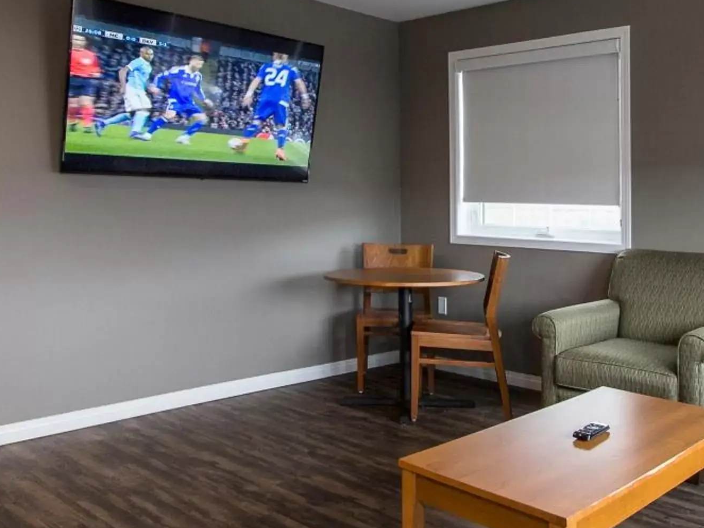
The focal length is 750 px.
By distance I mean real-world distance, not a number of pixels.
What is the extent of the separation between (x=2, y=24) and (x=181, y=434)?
2.22 m

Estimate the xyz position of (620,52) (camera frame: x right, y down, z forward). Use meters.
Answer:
(1.63, -1.28, 4.26)

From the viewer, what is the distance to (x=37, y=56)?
3856 millimetres

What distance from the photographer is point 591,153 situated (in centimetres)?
450

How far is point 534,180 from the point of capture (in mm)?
4828

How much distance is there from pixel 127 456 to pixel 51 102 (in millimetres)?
1801

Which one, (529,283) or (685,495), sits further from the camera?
(529,283)

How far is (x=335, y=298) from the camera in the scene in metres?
5.30

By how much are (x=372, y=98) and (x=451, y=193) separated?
924mm

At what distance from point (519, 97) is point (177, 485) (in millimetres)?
3164

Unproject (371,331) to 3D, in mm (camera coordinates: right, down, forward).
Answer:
(145, 414, 4752)

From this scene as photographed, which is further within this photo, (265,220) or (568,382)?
(265,220)

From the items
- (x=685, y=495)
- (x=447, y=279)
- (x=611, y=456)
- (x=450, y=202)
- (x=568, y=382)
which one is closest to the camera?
(x=611, y=456)

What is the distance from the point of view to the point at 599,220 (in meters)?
4.56

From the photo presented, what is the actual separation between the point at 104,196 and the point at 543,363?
8.14 ft

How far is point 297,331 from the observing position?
16.7 feet

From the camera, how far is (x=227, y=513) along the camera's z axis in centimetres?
303

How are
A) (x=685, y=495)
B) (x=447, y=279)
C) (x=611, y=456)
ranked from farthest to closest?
(x=447, y=279) > (x=685, y=495) > (x=611, y=456)

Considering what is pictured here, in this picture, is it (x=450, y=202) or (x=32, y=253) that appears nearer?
(x=32, y=253)

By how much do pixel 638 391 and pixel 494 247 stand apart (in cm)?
193

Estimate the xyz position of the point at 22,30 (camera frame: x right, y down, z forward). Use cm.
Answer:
(-162, -117, 380)

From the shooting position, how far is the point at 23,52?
3812 mm

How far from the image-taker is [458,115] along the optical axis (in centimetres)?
523
